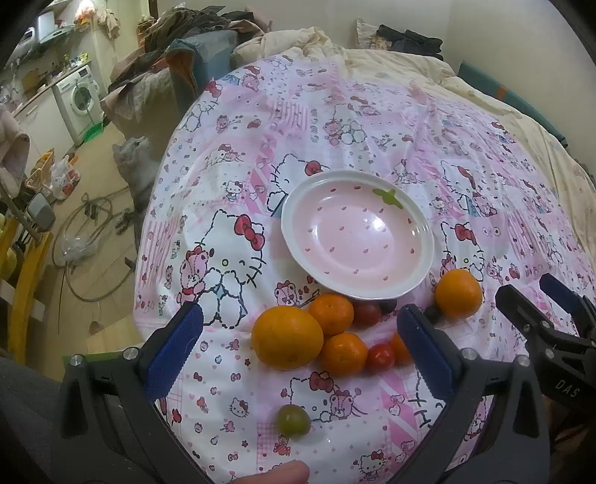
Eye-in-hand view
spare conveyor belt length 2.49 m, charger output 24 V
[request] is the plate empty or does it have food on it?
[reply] The plate is empty.
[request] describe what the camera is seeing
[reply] A gripper is over a cartoon-print sheet with a pink plate and assorted round fruit on it, with a cat and a washing machine off to the left.
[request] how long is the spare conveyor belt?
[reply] 2.49 m
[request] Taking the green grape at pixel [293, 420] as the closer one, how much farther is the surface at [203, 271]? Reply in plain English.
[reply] The range offset of the surface at [203, 271] beyond the green grape at pixel [293, 420] is 81 mm.
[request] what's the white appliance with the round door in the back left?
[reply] It's a front-loading washing machine.
